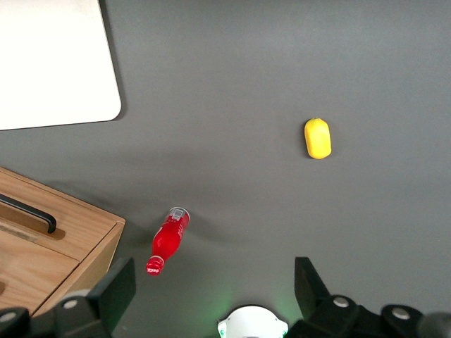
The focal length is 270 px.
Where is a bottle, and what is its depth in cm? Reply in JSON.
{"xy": [168, 237], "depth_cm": 52.6}
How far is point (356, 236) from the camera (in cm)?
63.3
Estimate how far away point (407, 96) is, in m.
0.523
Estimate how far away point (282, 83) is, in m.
0.527
